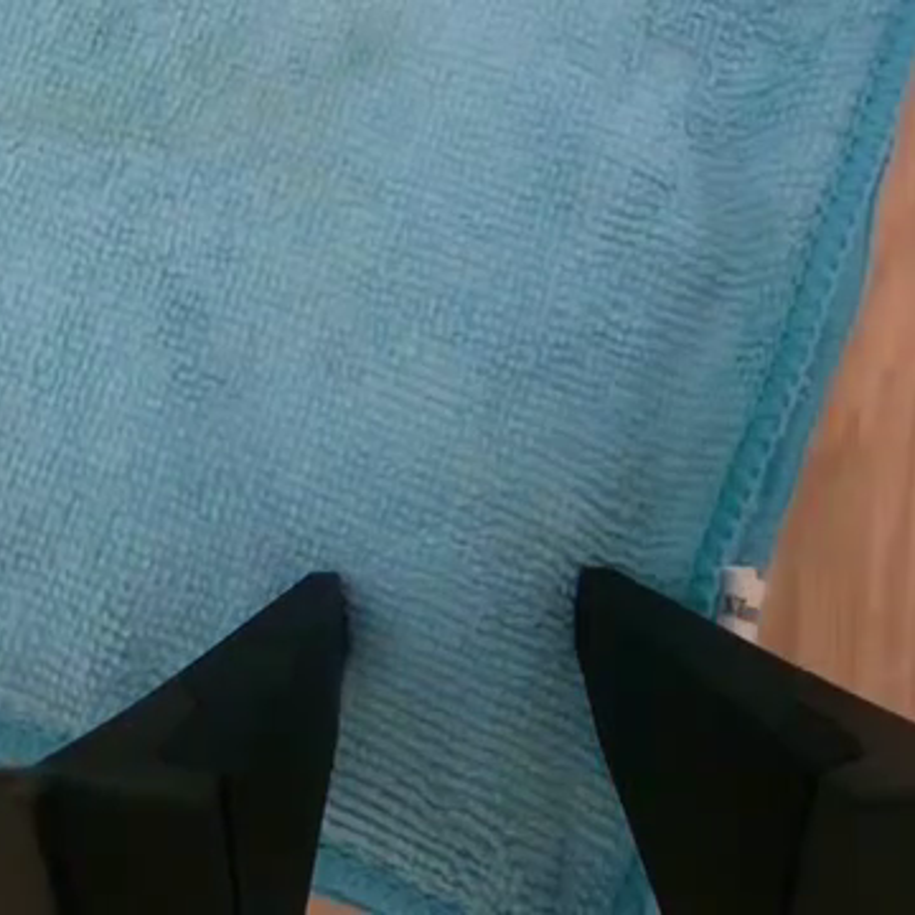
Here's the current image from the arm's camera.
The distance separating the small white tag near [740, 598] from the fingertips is 1.5 in.
